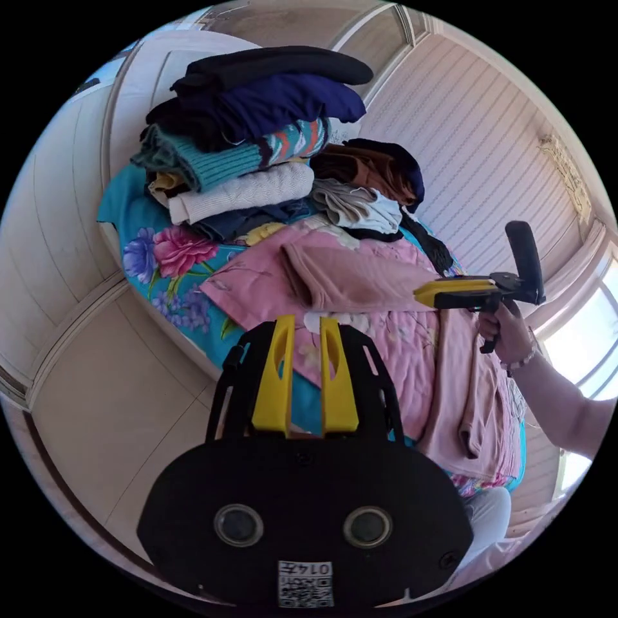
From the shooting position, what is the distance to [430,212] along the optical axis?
1.452 metres

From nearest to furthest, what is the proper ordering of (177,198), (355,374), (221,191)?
1. (355,374)
2. (177,198)
3. (221,191)

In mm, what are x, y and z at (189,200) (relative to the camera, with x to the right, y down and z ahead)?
(-169, -160, 187)

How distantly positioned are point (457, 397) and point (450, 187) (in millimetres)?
1996

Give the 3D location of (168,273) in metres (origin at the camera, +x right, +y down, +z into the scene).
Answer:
(-0.231, -0.069, 0.236)

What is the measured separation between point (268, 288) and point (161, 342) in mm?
676

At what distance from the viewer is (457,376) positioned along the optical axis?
13.45 inches

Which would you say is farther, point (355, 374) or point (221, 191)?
point (221, 191)

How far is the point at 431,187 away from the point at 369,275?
6.113ft

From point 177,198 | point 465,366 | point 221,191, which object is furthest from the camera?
point 465,366

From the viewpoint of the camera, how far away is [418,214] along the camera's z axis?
1499 millimetres

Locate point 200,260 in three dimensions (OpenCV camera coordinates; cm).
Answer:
(-17.2, -8.7, 24.3)

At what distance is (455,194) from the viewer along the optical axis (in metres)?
1.209

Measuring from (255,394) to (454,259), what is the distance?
195.2cm

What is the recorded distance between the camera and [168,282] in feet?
0.777

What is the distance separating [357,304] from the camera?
0.287 meters

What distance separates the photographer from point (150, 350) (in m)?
0.562

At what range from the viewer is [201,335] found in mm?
240

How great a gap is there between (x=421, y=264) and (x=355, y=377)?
0.747 metres

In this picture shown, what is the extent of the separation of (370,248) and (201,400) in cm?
79.6

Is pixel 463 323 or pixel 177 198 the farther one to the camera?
pixel 463 323

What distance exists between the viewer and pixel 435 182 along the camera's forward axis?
4.053 ft

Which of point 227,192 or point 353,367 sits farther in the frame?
point 227,192
